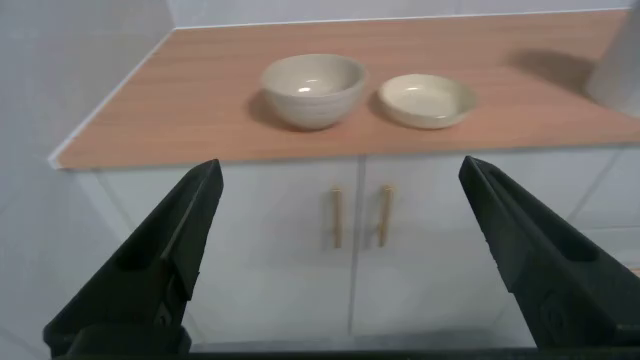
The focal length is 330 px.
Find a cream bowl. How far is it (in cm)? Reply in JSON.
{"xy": [314, 81], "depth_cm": 50.6}
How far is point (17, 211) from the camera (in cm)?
37.4
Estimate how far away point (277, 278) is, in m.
0.657
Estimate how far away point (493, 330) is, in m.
0.849
